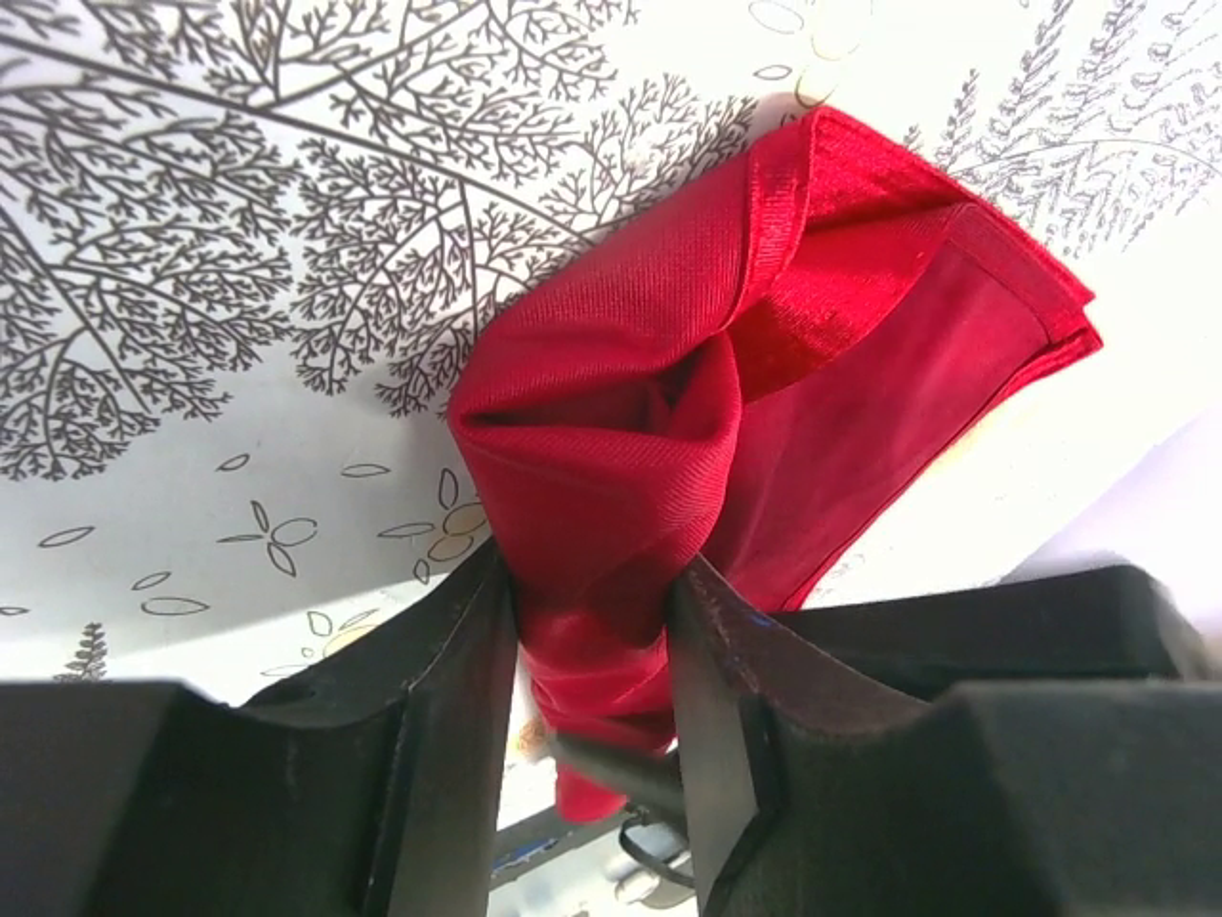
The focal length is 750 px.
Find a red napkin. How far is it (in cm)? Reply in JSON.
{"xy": [732, 381], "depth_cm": 11.3}
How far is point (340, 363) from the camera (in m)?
0.095
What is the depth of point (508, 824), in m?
0.337
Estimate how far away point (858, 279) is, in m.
0.126
